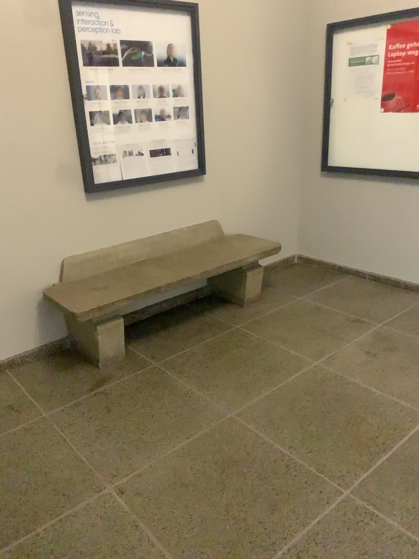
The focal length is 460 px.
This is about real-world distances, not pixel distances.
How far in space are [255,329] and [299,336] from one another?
12.0 inches

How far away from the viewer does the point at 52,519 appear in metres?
1.78

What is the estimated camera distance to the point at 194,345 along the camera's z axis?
3.04 m

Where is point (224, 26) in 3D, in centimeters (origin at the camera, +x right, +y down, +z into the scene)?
(12, -180, 337)

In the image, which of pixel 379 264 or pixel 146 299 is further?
pixel 379 264

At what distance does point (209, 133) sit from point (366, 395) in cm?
218

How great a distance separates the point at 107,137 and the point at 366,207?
214 centimetres

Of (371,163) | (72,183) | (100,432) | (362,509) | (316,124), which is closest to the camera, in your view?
(362,509)

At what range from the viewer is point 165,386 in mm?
2604

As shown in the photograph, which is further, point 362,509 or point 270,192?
point 270,192

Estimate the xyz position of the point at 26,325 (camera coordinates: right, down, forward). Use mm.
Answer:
(-1146, 327, 2910)

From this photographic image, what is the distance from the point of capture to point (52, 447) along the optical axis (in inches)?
85.0

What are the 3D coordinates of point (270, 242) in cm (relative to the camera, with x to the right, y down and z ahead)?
(51, -25, 377)

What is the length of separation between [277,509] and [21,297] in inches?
75.9

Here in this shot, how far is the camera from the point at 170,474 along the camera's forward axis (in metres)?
1.97

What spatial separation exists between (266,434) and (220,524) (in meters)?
0.54

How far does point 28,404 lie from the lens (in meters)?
2.50

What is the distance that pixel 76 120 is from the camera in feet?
9.12

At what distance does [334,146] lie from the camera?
388 cm

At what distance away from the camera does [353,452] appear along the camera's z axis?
2.03 meters

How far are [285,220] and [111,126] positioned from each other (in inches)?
75.7

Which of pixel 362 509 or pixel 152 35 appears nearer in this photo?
pixel 362 509

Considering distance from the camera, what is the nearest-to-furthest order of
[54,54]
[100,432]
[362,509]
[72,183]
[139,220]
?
[362,509]
[100,432]
[54,54]
[72,183]
[139,220]
